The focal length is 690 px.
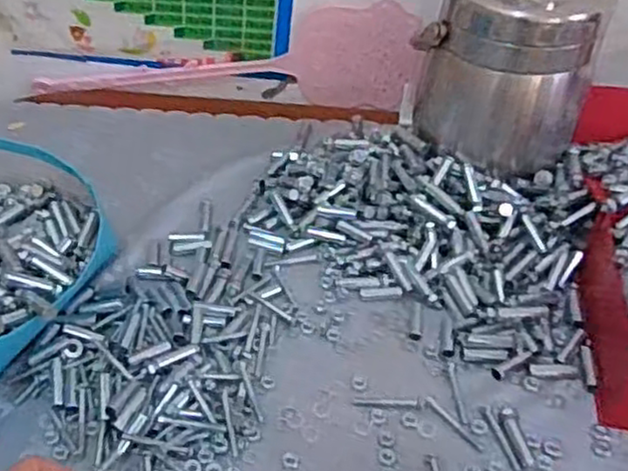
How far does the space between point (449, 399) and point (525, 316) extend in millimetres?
116

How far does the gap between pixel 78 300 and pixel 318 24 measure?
1.557 ft

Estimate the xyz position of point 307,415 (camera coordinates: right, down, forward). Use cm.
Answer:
(-0.8, 14.9, 56.4)

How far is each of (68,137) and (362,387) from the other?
50.3cm

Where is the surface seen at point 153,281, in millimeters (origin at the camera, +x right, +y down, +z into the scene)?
(-158, 45, 653)

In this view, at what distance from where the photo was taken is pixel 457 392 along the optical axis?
0.596 meters

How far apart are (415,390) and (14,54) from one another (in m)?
0.718

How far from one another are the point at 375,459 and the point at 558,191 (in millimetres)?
349

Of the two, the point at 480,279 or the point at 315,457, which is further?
the point at 480,279

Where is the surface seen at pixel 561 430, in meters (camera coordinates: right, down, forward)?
(0.191, 0.156, 0.580)

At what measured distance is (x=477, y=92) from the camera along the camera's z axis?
741 millimetres

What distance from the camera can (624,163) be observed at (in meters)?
0.746

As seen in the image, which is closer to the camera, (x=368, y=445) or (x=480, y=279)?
(x=368, y=445)

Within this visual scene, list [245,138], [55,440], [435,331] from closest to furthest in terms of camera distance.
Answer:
[55,440], [435,331], [245,138]

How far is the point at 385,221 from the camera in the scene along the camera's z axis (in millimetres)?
727

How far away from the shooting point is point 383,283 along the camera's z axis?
68.3cm

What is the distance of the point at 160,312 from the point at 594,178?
0.444m

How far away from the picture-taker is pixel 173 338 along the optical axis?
0.598m

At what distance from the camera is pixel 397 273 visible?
68.4 centimetres

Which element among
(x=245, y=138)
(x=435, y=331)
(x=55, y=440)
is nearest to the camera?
(x=55, y=440)

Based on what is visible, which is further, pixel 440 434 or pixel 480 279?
pixel 480 279

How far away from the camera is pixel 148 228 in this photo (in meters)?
0.722

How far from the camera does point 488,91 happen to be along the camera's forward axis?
73.7cm
